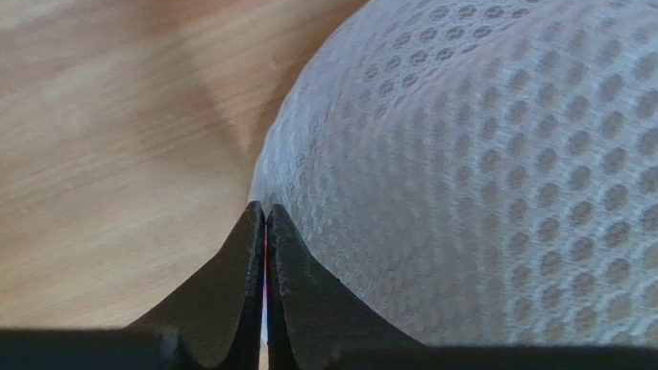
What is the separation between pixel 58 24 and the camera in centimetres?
12.5

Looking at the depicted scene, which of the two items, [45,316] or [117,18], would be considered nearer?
[117,18]

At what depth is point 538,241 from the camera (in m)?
0.114

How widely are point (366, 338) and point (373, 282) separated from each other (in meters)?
0.055

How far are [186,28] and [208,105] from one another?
0.019m

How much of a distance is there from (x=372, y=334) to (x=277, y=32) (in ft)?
0.258

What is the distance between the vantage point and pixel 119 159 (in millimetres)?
145

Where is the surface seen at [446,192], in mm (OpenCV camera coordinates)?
(22, 1, 123)

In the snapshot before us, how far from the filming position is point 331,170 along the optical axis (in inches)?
5.56

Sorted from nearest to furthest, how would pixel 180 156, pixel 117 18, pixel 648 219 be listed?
1. pixel 648 219
2. pixel 117 18
3. pixel 180 156

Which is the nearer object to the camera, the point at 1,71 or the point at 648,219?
the point at 648,219

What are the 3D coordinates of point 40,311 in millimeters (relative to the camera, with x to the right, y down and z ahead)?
(-79, 35, 166)

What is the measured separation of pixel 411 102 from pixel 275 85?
0.108 feet

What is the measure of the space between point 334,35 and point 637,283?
2.99 inches

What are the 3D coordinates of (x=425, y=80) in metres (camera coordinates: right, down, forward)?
(0.020, -0.022, 0.132)

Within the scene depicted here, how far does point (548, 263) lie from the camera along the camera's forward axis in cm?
11.3

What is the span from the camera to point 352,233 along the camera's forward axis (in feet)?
0.452

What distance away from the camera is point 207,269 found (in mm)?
102

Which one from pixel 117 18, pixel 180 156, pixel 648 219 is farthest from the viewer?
pixel 180 156

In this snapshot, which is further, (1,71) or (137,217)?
(137,217)

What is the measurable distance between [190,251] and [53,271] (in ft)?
0.119

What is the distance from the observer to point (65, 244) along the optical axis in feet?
0.511

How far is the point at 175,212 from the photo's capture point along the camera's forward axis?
0.157 m
